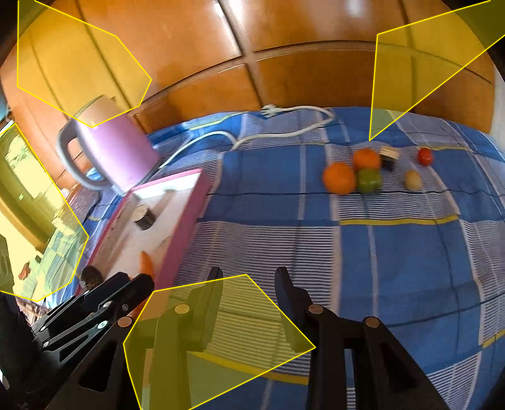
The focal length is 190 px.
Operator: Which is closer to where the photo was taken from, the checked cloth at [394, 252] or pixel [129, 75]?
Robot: The checked cloth at [394, 252].
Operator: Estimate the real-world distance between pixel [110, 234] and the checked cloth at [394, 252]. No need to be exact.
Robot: 16 in.
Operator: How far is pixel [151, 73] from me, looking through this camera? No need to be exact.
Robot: 14 in.
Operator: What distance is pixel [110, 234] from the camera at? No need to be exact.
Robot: 11 in.
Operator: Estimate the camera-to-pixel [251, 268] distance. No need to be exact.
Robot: 7 in.
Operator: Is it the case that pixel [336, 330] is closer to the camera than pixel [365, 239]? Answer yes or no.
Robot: Yes.
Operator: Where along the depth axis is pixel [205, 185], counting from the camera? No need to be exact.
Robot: 11 in.
